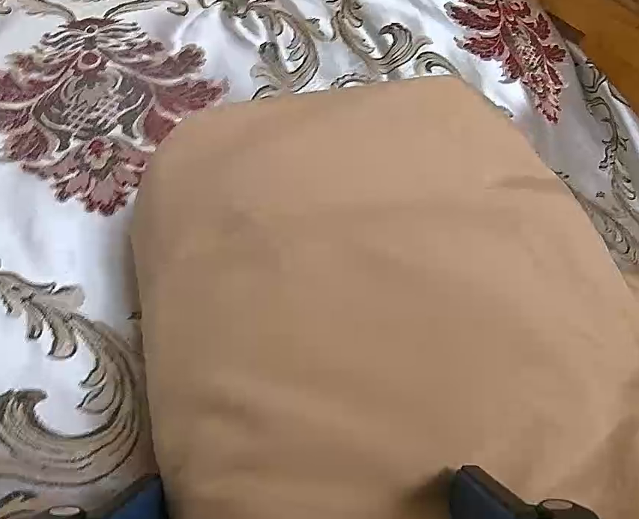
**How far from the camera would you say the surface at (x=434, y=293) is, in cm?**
About 16.8 cm

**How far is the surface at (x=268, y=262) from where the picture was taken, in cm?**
About 16.9 cm

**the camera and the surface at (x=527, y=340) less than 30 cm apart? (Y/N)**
Y

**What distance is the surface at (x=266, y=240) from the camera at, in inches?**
About 6.8 in

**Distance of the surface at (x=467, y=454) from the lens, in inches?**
About 5.6 in

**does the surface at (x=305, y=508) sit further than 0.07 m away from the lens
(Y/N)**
Y

